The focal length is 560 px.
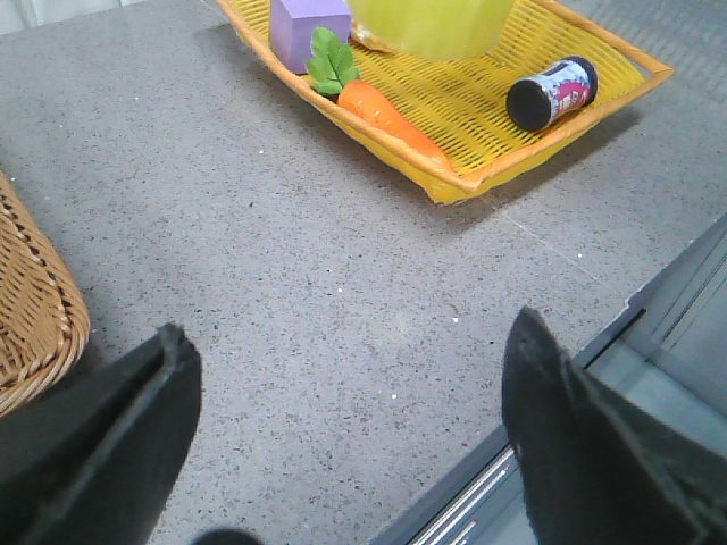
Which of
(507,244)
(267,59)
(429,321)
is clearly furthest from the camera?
(267,59)

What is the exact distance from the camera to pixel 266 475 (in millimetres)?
293

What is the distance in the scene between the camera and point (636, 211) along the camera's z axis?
457 millimetres

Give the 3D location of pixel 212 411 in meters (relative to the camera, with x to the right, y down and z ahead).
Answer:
(-0.086, 0.093, 0.316)

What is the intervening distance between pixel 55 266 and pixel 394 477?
21.0 centimetres

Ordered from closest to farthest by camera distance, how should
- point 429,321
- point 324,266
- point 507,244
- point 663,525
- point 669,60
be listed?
point 663,525 → point 429,321 → point 324,266 → point 507,244 → point 669,60

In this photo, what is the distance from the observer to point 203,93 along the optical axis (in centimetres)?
54.2

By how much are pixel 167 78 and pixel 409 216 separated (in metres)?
0.30

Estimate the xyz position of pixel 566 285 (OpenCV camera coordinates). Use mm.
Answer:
(143, 27, 397)

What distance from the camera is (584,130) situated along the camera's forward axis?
431 millimetres

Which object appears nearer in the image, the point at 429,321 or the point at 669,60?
the point at 429,321

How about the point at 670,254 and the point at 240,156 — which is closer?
the point at 670,254

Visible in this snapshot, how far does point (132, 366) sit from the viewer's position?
8.8cm

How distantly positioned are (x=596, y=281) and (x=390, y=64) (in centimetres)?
31.8

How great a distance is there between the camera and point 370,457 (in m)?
0.30

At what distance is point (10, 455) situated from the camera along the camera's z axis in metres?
0.07

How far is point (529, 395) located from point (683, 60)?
68.4 cm

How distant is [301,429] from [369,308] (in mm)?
95

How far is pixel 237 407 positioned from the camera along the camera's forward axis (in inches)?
12.54

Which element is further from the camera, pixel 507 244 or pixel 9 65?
pixel 9 65

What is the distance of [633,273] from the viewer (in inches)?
16.11

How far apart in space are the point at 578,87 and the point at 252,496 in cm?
42.4

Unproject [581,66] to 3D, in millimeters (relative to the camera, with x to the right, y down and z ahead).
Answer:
(196, -164, 507)
